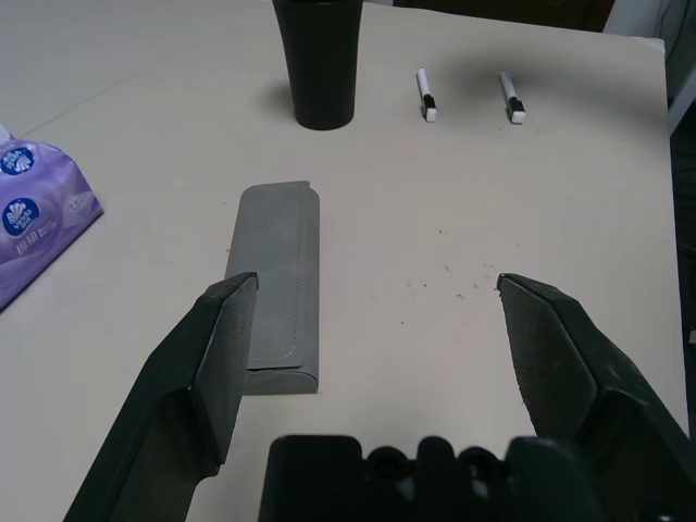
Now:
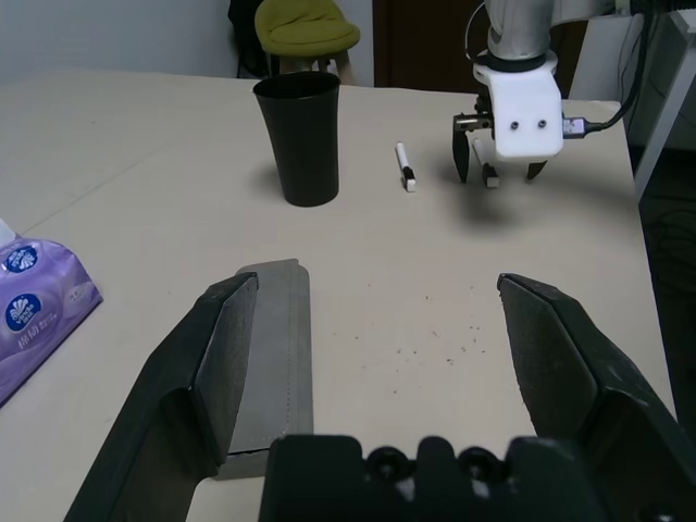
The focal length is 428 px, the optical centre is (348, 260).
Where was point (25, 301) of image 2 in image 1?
[22, 206]
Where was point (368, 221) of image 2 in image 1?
[383, 149]
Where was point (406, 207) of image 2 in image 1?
[424, 137]
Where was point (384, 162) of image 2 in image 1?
[404, 87]
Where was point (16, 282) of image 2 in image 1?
[12, 184]
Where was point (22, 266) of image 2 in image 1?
[18, 169]
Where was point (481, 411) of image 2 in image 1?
[488, 348]
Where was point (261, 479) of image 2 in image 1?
[264, 397]
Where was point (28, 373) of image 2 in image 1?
[29, 280]
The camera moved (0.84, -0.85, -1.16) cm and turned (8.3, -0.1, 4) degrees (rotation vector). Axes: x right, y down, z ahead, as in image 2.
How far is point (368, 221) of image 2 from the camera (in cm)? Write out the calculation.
In image 1: (383, 149)
Lens distortion: small
Corrected for the turn = (383, 149) rotated by (-8.3, 0.1, -4) degrees = (377, 211)
Disparity in y = 211 - 221 = -10 px
Pixels from centre = 211 - 260 = -49 px
Depth = (focal length * move down - pixels from centre * move ahead) / disparity = (428 * (-0.85) - (-49) * (-1.16)) / (-10) = (-363.8 - 56.84) / (-10) = -420.64 / (-10) = 42.1 cm
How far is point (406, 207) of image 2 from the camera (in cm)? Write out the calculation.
In image 1: (424, 137)
Lens distortion: small
Corrected for the turn = (424, 137) rotated by (-8.3, 0.1, -4) degrees = (416, 197)
Disparity in x = 416 - 406 = 10 px
Pixels from centre = 416 - 348 = 68 px
Depth = (focal length * move right - pixels from centre * move ahead) / disparity = (428 * 0.84 - 68 * (-1.16)) / 10 = (359.52 - (-78.88)) / 10 = 438.4 / 10 = 43.8 cm
